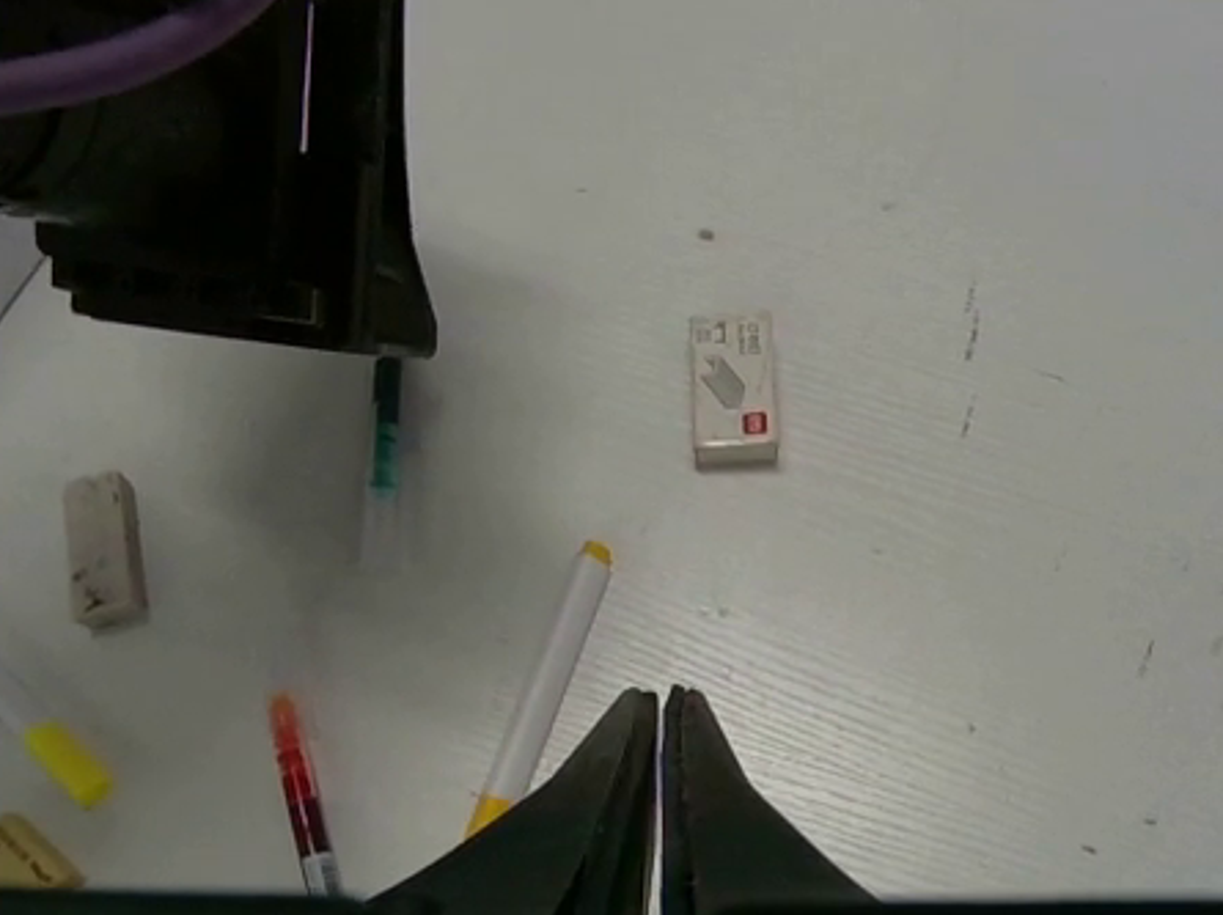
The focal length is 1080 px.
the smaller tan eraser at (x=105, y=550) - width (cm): 2.3
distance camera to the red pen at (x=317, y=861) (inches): 13.2
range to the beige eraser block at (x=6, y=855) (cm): 33.2
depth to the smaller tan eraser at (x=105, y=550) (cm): 37.0
